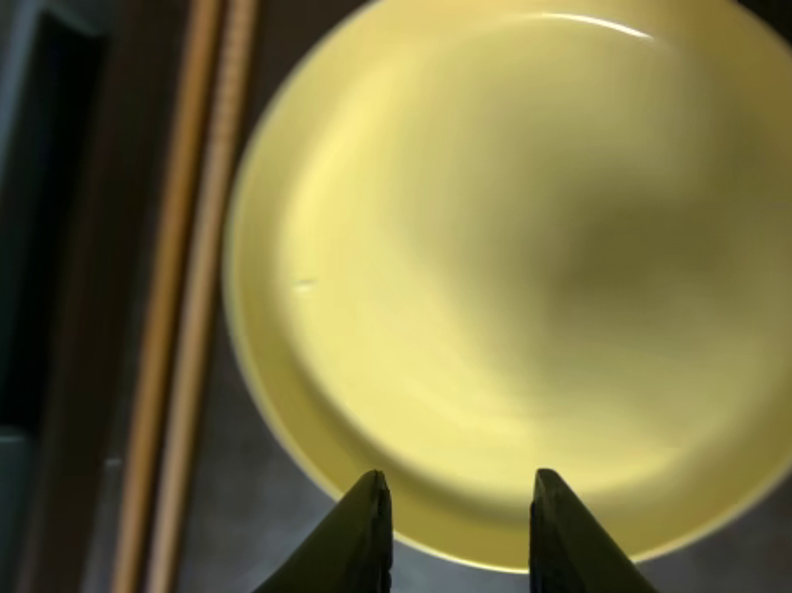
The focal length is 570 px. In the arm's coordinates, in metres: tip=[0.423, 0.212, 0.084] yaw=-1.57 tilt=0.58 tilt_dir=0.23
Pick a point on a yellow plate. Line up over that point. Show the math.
Yellow plate: pixel (549, 252)
Spot straight below the gripper: (494, 459)
Offset right in the image ≈ 0.018 m
Offset up in the image ≈ 0.066 m
Image right, in the arm's axes = (cos(yaw), sin(yaw)) = (cos(-1.57), sin(-1.57)) = (0.001, -1.000)
Image up, in the arm's axes = (-sin(yaw), cos(yaw)) = (1.000, 0.001)
Move = offset right × image right + offset up × image up = 0.018 × (0.001, -1.000) + 0.066 × (1.000, 0.001) = (0.066, -0.018) m
Target = tip + move = (0.423, 0.212) + (0.066, -0.018) = (0.489, 0.194) m
Distance to move = √(0.066² + (-0.018)²) = 0.068 m
Already lined up (within 0.02 m)? 0.068 ≥ 0.02, so no
